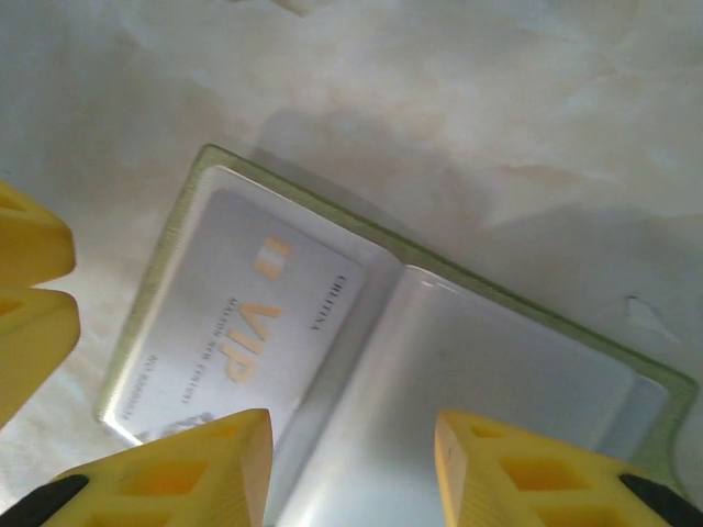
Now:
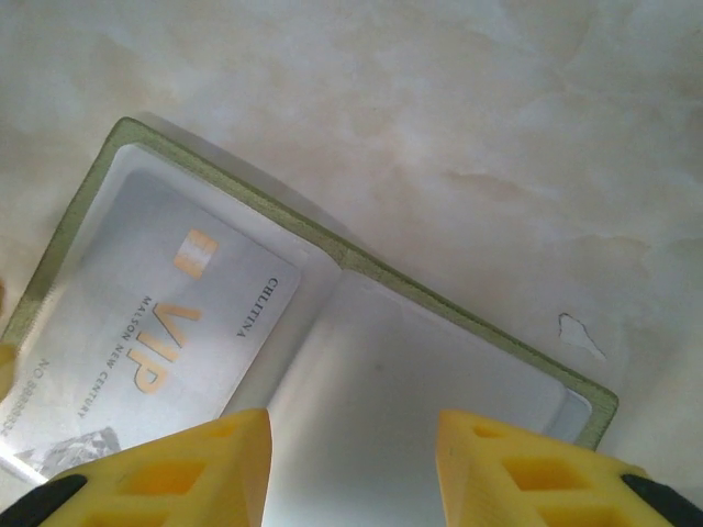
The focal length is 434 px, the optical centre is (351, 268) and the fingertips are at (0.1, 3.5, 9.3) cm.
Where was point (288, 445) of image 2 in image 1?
[363, 426]
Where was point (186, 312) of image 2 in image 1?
[267, 310]
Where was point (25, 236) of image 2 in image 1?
[138, 254]
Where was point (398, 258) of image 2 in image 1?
[455, 251]
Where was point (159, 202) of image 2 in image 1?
[239, 215]
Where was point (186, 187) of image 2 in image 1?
[261, 200]
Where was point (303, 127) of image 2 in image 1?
[361, 138]
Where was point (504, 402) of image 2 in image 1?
[570, 387]
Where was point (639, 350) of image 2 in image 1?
out of view
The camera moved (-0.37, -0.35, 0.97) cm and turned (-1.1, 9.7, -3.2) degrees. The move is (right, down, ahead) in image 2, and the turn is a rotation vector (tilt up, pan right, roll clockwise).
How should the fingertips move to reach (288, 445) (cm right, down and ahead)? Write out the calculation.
Same point in image 1: (363, 426)
Lens distortion: small
Corrected for the turn = (363, 426) rotated by (1.1, -9.7, 3.2) degrees = (281, 417)
Shift in y = 417 - 445 = -28 px
Pixels from centre = 417 - 268 = 149 px
Depth = (focal length · move down - pixels from centre · move ahead) / shift = (434 · (-0.35) - 149 · 0.97) / (-28) = (-151.9 - 144.53) / (-28) = -296.43 / (-28) = 10.6 cm
Right of the camera = (x - centre x) · depth / focal length = (288 - 351) · 10.6 / 434 = -1.5 cm
Down from the camera = (y - centre y) · depth / focal length = (445 - 268) · 10.6 / 434 = 4.3 cm
Offset = (right, down, depth) - fingertips = (-1.5, 4.3, 10.6) - (0.1, 3.5, 9.3) = (-1.6, 0.8, 1.3) cm
Would closing now pinch that exact spot? maybe
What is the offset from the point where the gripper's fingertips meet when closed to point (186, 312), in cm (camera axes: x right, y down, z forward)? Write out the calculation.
Same point in image 1: (267, 310)
Lens distortion: small
Corrected for the turn = (267, 310) rotated by (1.1, -9.7, 3.2) degrees = (186, 296)
Shift in y = 296 - 312 = -16 px
Pixels from centre = 296 - 268 = 28 px
Depth = (focal length · move down - pixels from centre · move ahead) / shift = (434 · (-0.35) - 28 · 0.97) / (-16) = (-151.9 - 27.16) / (-16) = -179.06 / (-16) = 11.2 cm
Right of the camera = (x - centre x) · depth / focal length = (186 - 351) · 11.2 / 434 = -4.3 cm
Down from the camera = (y - centre y) · depth / focal length = (312 - 268) · 11.2 / 434 = 1.1 cm
Offset = (right, down, depth) - fingertips = (-4.3, 1.1, 11.2) - (0.1, 3.5, 9.3) = (-4.4, -2.4, 1.9) cm
Would closing now pinch that exact spot? no
